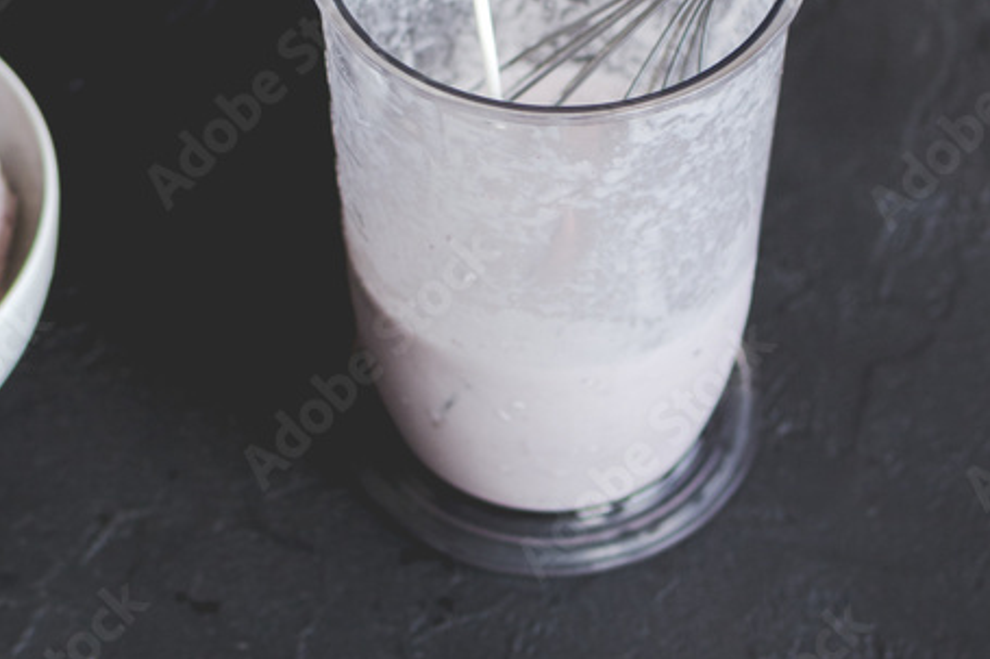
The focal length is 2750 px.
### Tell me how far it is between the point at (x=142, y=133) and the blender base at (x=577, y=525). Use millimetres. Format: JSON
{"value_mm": 170}

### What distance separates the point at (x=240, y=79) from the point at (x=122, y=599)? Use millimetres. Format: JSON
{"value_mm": 169}

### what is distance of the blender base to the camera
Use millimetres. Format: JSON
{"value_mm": 678}

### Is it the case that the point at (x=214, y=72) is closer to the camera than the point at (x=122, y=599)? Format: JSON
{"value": false}

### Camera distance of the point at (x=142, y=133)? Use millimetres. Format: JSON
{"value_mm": 757}

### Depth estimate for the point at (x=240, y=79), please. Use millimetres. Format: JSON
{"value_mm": 770}

